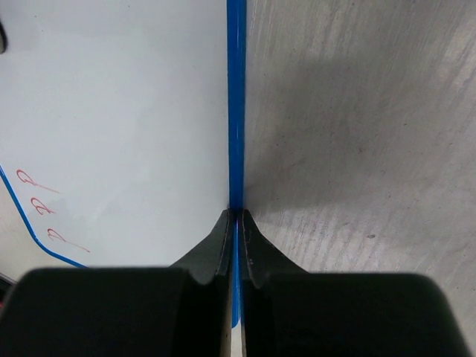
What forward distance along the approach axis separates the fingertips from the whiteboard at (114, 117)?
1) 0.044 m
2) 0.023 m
1
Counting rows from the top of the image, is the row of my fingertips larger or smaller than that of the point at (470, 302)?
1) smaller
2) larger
1
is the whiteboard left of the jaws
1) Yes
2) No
1
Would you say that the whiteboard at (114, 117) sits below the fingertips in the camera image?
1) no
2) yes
1
